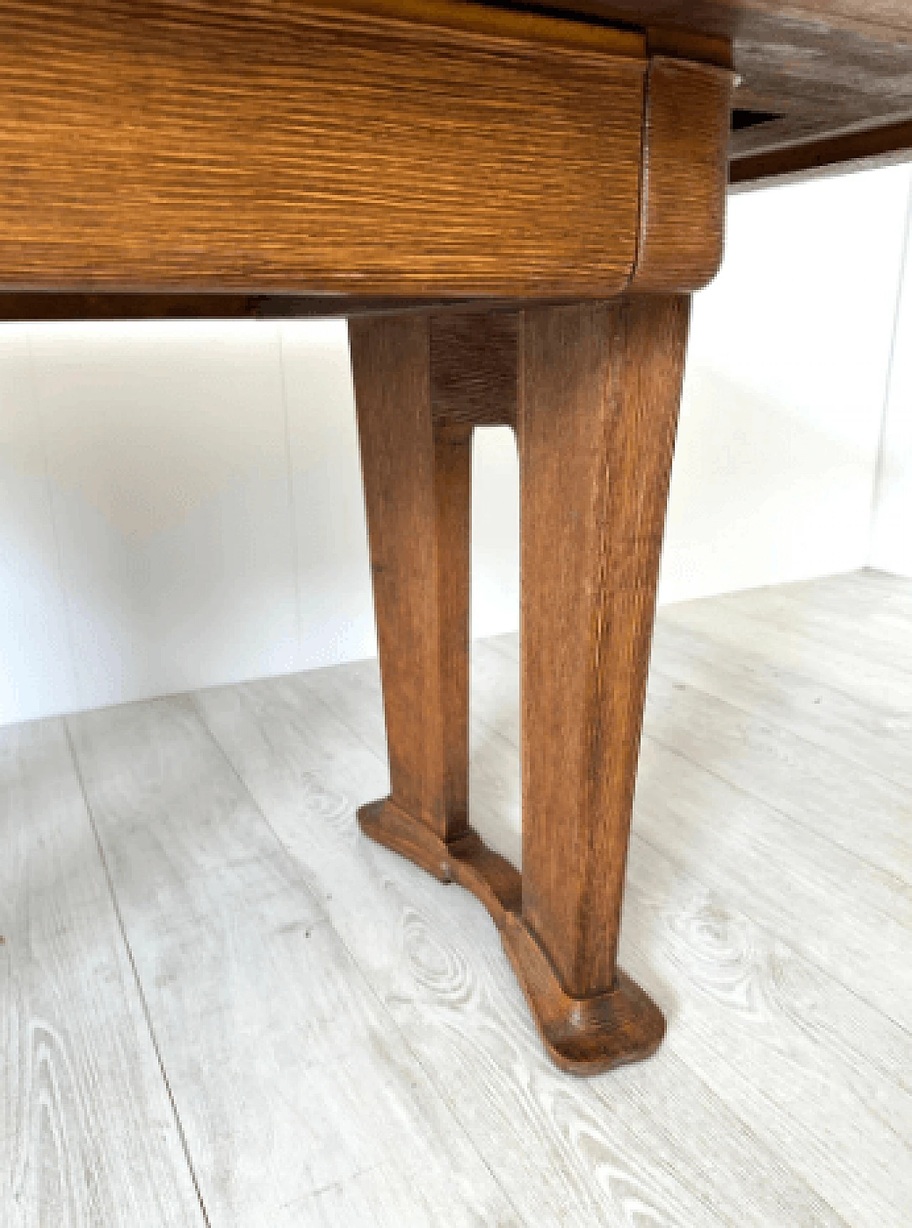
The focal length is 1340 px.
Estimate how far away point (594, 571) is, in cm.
101.8
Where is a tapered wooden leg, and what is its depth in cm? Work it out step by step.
Position in the image: (590, 652)
Edges: (572, 1063), (603, 308)
Span in the image = √((603 - 572)² + (1063 - 308)²) = 756 px
True span ≈ 59.5 cm
Depth = focal length · true span / span in the image = 1340 · 59.5 / 756 = 105.5 cm
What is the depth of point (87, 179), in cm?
77.9
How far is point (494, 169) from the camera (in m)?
0.854
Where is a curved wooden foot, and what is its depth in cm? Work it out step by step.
Position in the image: (537, 979)
Edges: (382, 800), (635, 1060)
Span in the image = √((635 - 382)² + (1060 - 800)²) = 363 px
True span ≈ 31.3 cm
Depth = focal length · true span / span in the image = 1340 · 31.3 / 363 = 115.5 cm
